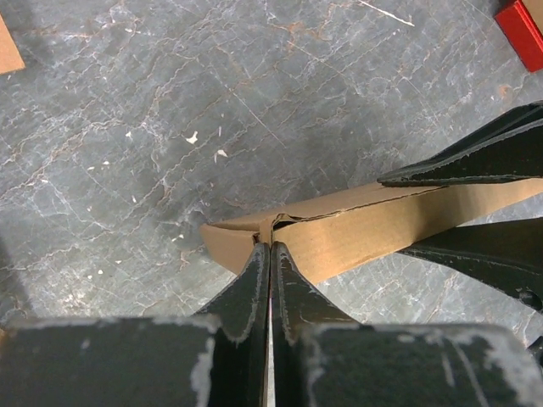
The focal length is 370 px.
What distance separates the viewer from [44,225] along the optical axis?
0.812 ft

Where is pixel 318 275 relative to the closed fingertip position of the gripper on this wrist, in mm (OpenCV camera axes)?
(22, 14, 17)

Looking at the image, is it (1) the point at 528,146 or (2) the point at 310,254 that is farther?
(2) the point at 310,254

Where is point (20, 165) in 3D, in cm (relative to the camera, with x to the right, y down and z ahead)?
(-16.7, -2.5, 24.5)

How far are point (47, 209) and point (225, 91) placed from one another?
156 mm

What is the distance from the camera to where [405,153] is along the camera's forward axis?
353mm

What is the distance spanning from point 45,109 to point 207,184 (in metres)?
0.122

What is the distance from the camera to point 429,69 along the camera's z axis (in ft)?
1.212

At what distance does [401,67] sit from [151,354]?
383mm

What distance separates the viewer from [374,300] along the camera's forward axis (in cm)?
33.3

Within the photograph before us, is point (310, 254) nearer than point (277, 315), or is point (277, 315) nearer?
point (277, 315)

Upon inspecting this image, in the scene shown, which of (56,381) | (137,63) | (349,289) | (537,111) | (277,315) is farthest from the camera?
(349,289)

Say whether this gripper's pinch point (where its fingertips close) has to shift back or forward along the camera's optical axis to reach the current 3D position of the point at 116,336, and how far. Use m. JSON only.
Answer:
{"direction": "back", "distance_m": 0.116}

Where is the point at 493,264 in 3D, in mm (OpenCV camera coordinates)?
(92, 25, 149)

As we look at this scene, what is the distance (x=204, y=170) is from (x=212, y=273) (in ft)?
0.264

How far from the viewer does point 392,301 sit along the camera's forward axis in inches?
13.37

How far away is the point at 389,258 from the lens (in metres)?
0.341

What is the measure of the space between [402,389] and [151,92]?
28.4cm

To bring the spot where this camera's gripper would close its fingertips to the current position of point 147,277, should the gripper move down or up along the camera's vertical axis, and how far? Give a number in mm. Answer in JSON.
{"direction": "down", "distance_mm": 35}

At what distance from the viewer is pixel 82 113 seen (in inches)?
10.20

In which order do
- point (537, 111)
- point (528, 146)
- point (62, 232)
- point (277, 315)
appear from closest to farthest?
point (277, 315)
point (528, 146)
point (537, 111)
point (62, 232)

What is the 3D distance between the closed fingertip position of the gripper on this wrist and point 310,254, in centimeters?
2.3

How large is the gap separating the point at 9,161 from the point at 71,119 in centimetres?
4.8

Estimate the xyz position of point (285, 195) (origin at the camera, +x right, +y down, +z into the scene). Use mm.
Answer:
(12, -7, 308)

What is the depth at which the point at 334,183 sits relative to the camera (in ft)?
1.069

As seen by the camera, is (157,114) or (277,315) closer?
(277,315)

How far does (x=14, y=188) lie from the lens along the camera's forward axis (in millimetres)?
243
